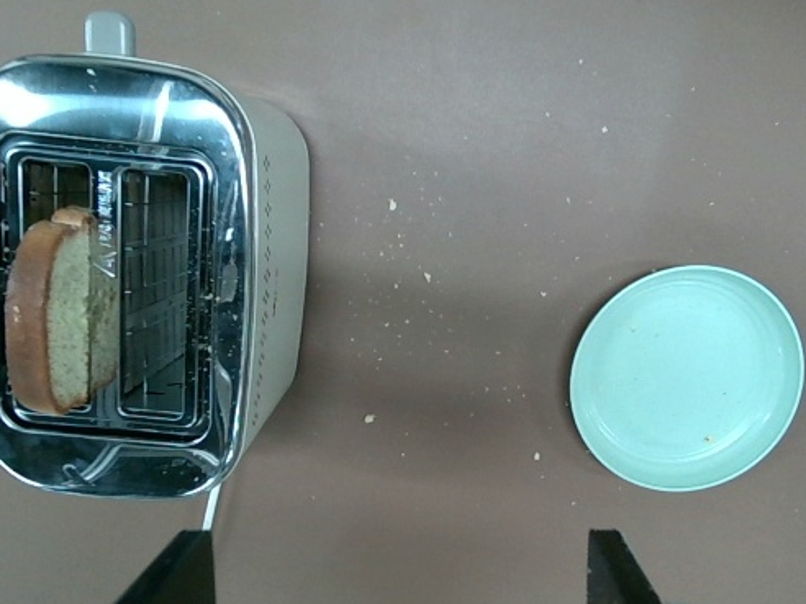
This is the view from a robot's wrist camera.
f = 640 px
Query: Answer farther or closer: relative to the camera, which way must the green plate seen at (690, 360) move to reach the bread slice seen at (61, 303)?
Result: closer
Query: Left or right: which lateral move takes the gripper away from the toaster?
Result: right
Query: versus the green plate seen at (690, 360), is the toaster farther or closer in camera depth?
Result: closer
Query: If the green plate seen at (690, 360) stays put, must the gripper move to the right to align with it? (yes/no)
Result: yes
Query: In the photo, does the bread slice lie right or left of the toaster?
Result: left
Query: Within the camera frame, is the toaster situated up or down from the bread slice?
Result: up
